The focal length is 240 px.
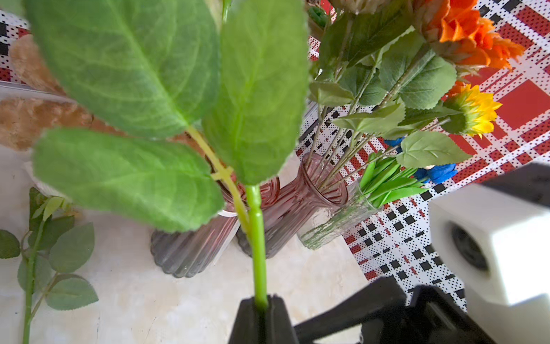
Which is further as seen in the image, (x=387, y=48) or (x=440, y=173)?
(x=440, y=173)

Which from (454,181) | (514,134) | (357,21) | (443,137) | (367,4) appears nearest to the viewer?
(367,4)

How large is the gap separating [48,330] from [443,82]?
0.49 meters

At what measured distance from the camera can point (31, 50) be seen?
279mm

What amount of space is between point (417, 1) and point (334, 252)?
0.56 m

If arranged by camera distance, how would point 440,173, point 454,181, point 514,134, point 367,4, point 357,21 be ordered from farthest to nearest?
point 454,181
point 514,134
point 440,173
point 357,21
point 367,4

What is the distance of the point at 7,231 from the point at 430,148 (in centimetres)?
57.3

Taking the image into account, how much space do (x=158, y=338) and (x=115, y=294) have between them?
0.08 metres

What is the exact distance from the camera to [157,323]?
31.2 centimetres

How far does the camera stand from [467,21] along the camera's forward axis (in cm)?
18.7

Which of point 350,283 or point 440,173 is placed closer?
point 440,173

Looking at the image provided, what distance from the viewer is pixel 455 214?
0.10 metres

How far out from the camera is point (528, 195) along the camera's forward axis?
8.9 cm

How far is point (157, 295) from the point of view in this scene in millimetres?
331

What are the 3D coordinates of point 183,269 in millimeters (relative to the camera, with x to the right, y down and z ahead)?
(-135, 135, 339)

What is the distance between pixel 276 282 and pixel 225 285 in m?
0.12

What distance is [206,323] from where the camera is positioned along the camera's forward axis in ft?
1.15

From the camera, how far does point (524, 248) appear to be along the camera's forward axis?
82 millimetres

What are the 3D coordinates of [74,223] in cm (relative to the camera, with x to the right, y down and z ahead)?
(-28.3, 6.8, 31.5)

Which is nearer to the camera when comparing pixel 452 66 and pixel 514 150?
pixel 452 66

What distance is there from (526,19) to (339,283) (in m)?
0.65

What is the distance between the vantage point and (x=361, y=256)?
75.7 cm

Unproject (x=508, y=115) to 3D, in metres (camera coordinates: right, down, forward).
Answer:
(0.492, -0.111, 0.537)
